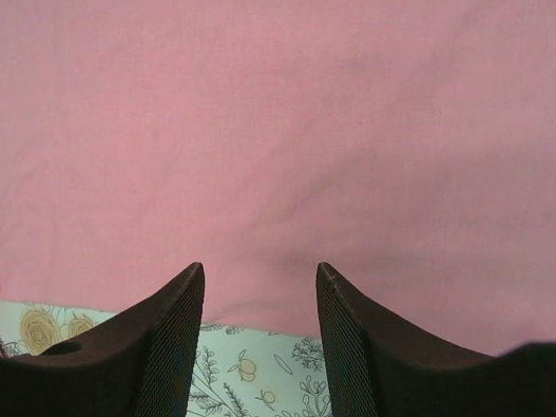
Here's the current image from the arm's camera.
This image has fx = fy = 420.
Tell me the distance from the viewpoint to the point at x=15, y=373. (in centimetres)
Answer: 4.1 centimetres.
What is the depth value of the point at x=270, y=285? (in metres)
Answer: 0.215 metres.
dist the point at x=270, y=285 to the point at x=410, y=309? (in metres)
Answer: 0.069 metres.
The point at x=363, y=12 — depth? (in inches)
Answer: 7.1 inches.
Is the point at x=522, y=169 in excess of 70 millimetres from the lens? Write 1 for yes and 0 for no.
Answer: 1
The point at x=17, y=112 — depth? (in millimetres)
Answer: 257 millimetres.
